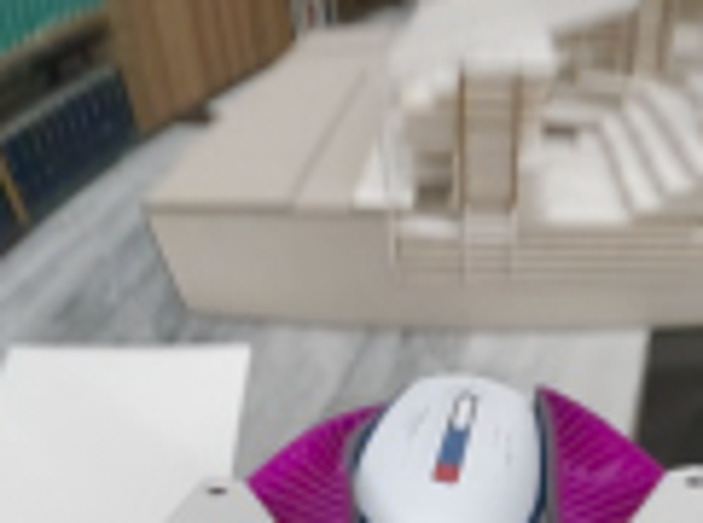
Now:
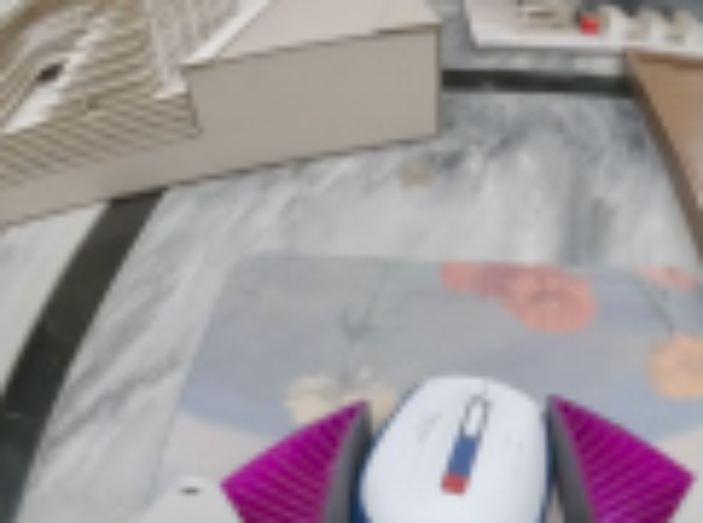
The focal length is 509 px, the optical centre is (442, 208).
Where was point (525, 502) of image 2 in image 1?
moved
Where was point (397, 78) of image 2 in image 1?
out of view
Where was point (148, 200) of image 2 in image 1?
out of view
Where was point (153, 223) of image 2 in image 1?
out of view
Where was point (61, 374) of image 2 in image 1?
out of view
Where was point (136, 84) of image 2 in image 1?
out of view
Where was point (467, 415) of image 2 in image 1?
moved
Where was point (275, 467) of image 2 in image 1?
on the gripper
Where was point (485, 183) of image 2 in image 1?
out of view
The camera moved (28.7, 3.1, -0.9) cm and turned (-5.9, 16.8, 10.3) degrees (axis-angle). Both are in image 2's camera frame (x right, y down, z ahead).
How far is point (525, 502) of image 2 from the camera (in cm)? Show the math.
In image 1: it moved, so can't triangulate
Depth ≈ 11.5 cm
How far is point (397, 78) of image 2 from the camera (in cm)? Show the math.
In image 1: out of view, so can't triangulate
Depth ≈ 32.4 cm
